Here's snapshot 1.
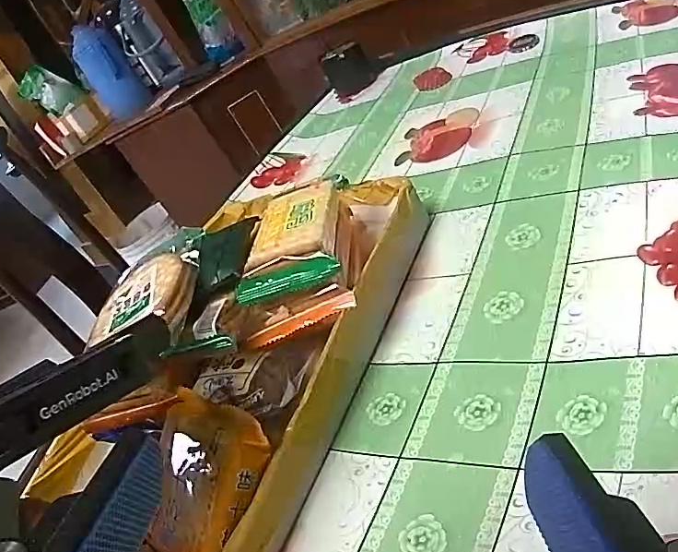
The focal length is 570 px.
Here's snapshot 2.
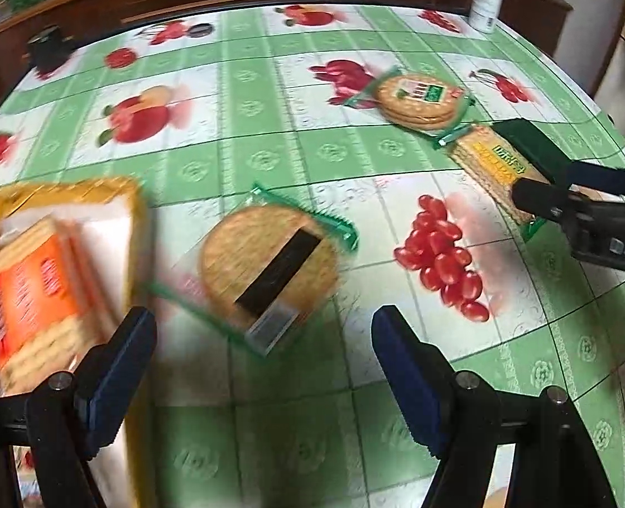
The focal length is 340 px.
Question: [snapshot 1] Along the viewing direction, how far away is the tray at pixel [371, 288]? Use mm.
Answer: 326

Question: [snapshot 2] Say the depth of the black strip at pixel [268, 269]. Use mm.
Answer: 177

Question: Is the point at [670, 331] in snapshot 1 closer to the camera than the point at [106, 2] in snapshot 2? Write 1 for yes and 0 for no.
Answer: 1

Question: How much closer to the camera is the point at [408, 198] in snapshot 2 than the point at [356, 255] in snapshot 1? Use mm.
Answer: 108

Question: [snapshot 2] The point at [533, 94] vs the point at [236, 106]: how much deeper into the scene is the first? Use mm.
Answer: 57

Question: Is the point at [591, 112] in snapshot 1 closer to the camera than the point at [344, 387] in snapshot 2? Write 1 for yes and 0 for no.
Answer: 0

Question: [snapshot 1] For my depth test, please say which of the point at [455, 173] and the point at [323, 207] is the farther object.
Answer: point at [455, 173]

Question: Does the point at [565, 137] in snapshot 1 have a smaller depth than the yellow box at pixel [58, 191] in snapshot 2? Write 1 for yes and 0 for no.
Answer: 0

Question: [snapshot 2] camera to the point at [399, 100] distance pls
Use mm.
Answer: 263

